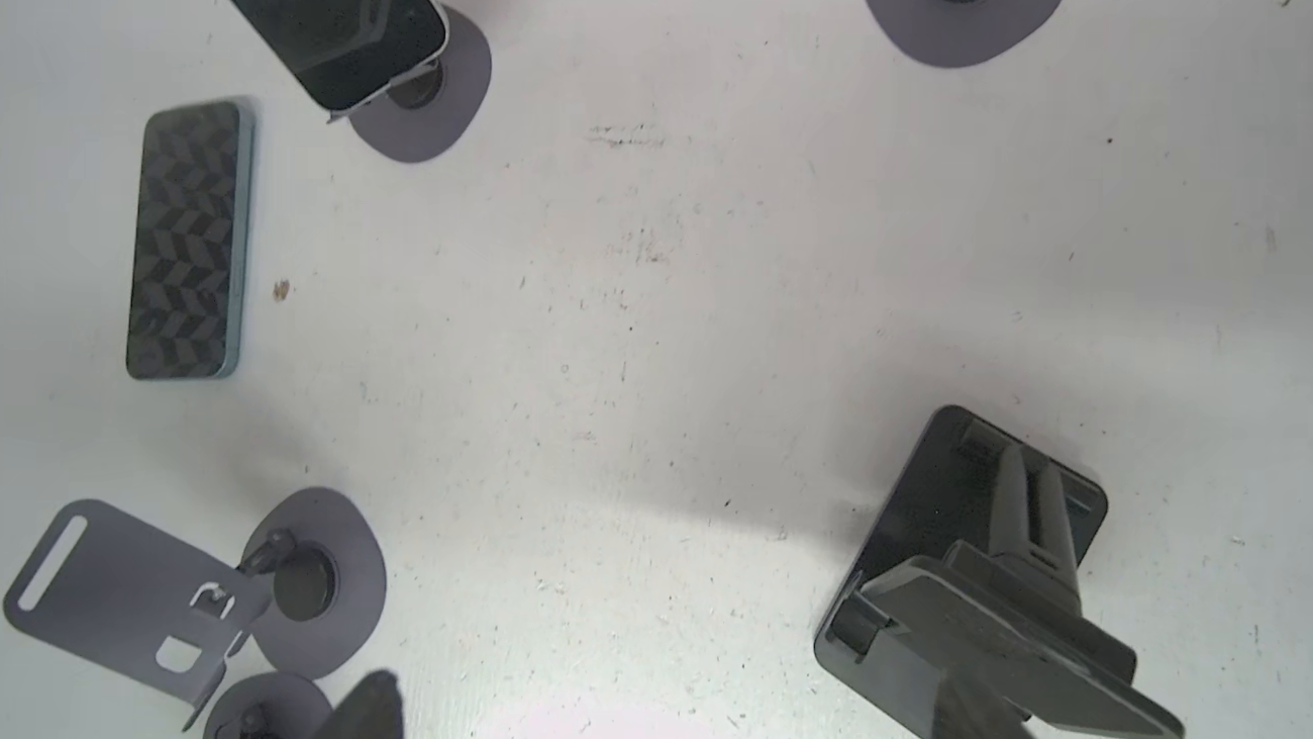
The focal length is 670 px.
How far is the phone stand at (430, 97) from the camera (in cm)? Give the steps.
Physical size ≈ 8.2 cm
Edges: (379, 153), (485, 40)
Size in pixels = sqrt((485 - 379)^2 + (153 - 40)^2) = 155 px
Depth = focal length * physical size / size in pixels = 670 * 8.2 / 155 = 35.4 cm
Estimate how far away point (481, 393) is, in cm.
33.4
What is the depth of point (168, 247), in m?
0.387
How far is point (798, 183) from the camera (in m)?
0.309
